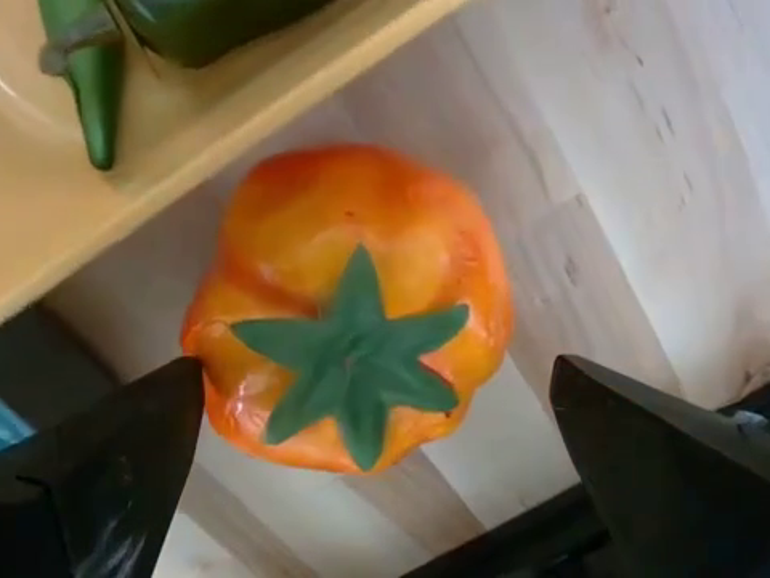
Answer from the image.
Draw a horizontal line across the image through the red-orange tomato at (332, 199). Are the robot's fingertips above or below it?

Below.

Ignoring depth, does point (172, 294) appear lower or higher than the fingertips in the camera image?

Higher.

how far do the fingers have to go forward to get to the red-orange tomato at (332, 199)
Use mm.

6 millimeters.

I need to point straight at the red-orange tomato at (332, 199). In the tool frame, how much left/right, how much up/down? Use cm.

Left 1.0 centimeters, up 3.7 centimeters.

